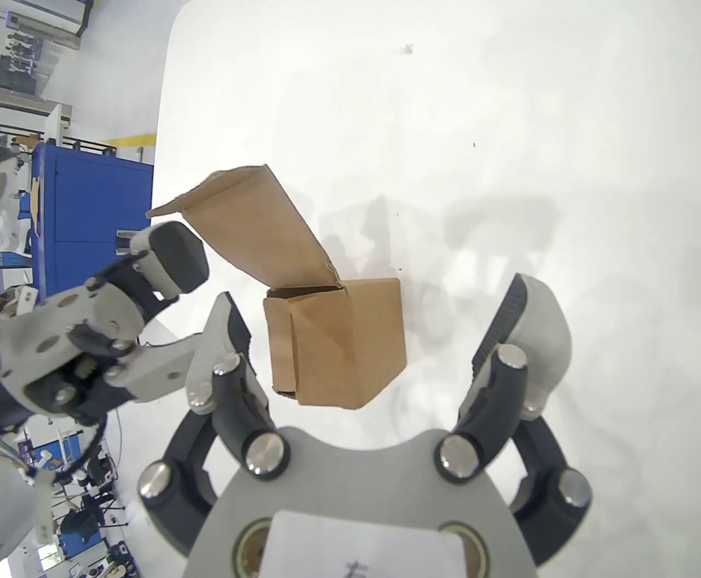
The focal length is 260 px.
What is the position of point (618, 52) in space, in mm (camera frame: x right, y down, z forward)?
(155, -137, 144)

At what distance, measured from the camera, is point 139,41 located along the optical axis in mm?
2300

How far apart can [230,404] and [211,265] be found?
36.9 cm

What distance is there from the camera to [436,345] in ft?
0.700

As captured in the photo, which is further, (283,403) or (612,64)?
(283,403)

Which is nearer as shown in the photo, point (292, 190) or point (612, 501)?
point (612, 501)

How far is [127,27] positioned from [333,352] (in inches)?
175.45

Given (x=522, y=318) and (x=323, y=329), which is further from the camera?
(x=323, y=329)

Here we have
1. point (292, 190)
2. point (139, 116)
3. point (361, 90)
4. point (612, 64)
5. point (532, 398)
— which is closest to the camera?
point (532, 398)

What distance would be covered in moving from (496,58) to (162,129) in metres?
0.568

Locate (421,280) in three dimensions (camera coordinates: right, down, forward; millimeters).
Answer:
(51, 2, 217)

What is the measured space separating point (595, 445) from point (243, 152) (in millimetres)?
445

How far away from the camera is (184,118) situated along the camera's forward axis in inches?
16.53

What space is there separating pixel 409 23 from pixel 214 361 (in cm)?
28.7

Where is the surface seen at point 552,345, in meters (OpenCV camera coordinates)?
(0.052, 0.018, 0.070)

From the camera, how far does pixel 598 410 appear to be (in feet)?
0.526

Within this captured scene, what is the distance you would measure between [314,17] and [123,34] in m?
4.260

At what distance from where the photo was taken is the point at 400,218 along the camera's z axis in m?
0.224

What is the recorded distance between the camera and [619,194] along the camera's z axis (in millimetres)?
150

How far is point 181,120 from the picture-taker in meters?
0.426

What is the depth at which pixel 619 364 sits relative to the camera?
0.506ft

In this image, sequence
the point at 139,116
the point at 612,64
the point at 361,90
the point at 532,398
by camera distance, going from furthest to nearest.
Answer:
the point at 139,116 > the point at 361,90 > the point at 612,64 > the point at 532,398

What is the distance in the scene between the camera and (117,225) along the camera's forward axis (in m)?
0.897
